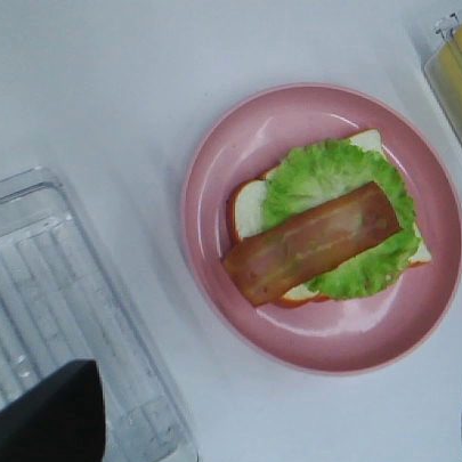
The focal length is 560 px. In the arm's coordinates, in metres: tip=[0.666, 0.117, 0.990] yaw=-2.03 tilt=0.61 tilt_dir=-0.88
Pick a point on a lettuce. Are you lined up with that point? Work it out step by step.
Lettuce: at (319, 171)
Going straight down, the gripper lands at: (162, 369)
Error right in the image ≈ 0.099 m
Error up in the image ≈ 0.137 m
Image right, in the arm's axes = (cos(yaw), sin(yaw)) = (cos(-2.03), sin(-2.03)) = (-0.443, -0.896)
Image up, in the arm's axes = (-sin(yaw), cos(yaw)) = (0.896, -0.443)
Move = error right · image right + error up · image up = 0.099 · (-0.443, -0.896) + 0.137 · (0.896, -0.443) = (0.079, -0.149) m
Goal = tip + move = (0.666, 0.117) + (0.079, -0.149) = (0.745, -0.032) m
Length of the move = √(0.079² + (-0.149)²) = 0.169 m
Lined up (within 0.02 m)? 0.169 ≥ 0.02, so no
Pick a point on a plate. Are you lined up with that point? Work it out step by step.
Plate: at (362, 333)
Going straight down, the gripper lands at: (162, 369)
Error right in the image ≈ 0.139 m
Error up in the image ≈ 0.026 m
Image right, in the arm's axes = (cos(yaw), sin(yaw)) = (cos(-2.03), sin(-2.03)) = (-0.443, -0.896)
Image up, in the arm's axes = (-sin(yaw), cos(yaw)) = (0.896, -0.443)
Move = error right · image right + error up · image up = 0.139 · (-0.443, -0.896) + 0.026 · (0.896, -0.443) = (-0.038, -0.136) m
Goal = tip + move = (0.666, 0.117) + (-0.038, -0.136) = (0.628, -0.019) m
Length of the move = √((-0.038)² + (-0.136)²) = 0.141 m
Lined up (within 0.02 m)? 0.141 ≥ 0.02, so no
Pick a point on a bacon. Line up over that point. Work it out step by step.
Bacon: at (274, 261)
Going straight down, the gripper lands at: (162, 369)
Error right in the image ≈ 0.064 m
Error up in the image ≈ 0.069 m
Image right, in the arm's axes = (cos(yaw), sin(yaw)) = (cos(-2.03), sin(-2.03)) = (-0.443, -0.896)
Image up, in the arm's axes = (-sin(yaw), cos(yaw)) = (0.896, -0.443)
Move = error right · image right + error up · image up = 0.064 · (-0.443, -0.896) + 0.069 · (0.896, -0.443) = (0.033, -0.088) m
Goal = tip + move = (0.666, 0.117) + (0.033, -0.088) = (0.699, 0.029) m
Length of the move = √(0.033² + (-0.088)²) = 0.094 m
Lined up before moving (within 0.02 m)? 0.094 ≥ 0.02, so no
